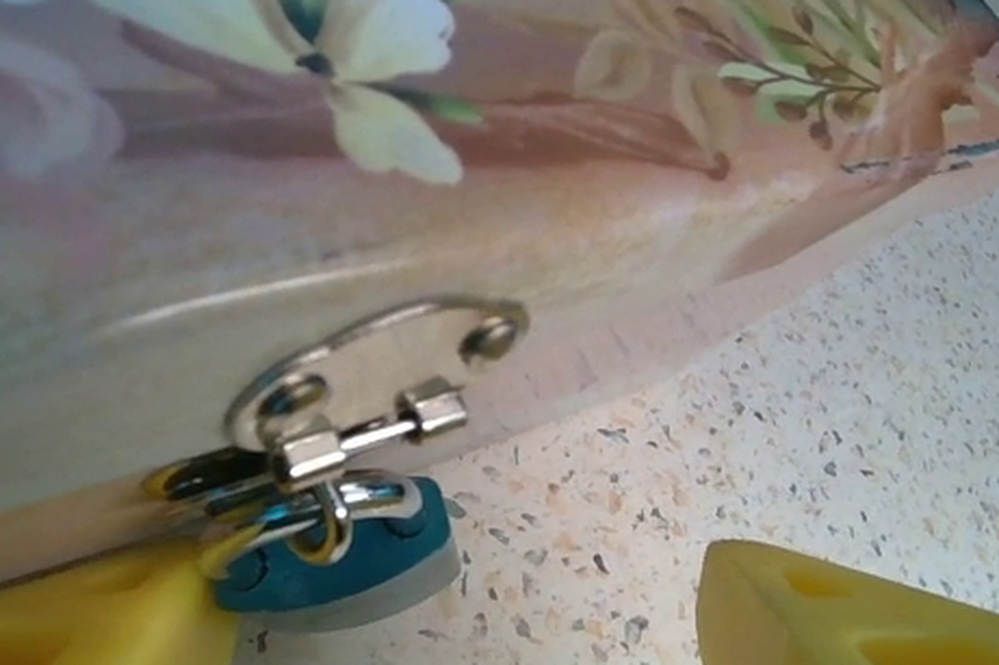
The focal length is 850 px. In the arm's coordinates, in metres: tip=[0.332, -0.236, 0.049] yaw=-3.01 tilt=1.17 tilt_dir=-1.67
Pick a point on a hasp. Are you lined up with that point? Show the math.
Hasp: pixel (380, 427)
Spot straight below the gripper: (343, 651)
Gap right in the picture ≈ -0.019 m (as if seen from straight overhead; perspective puts the point's pixel right of the landing spot)
Gap up in the picture ≈ 0.006 m
Picture right, in the arm's axes = (cos(yaw), sin(yaw)) = (cos(-3.01), sin(-3.01)) = (-0.991, -0.131)
Picture up, in the arm's axes = (-sin(yaw), cos(yaw)) = (0.131, -0.991)
Move = gap right × picture right + gap up × picture up = -0.019 × (-0.991, -0.131) + 0.006 × (0.131, -0.991) = (0.020, -0.003) m
Goal = tip + move = (0.332, -0.236) + (0.020, -0.003) = (0.352, -0.239) m
Distance to move = √(0.020² + (-0.003)²) = 0.02022 m
Lined up (within 0.02 m)? 0.02022 ≥ 0.02, so no
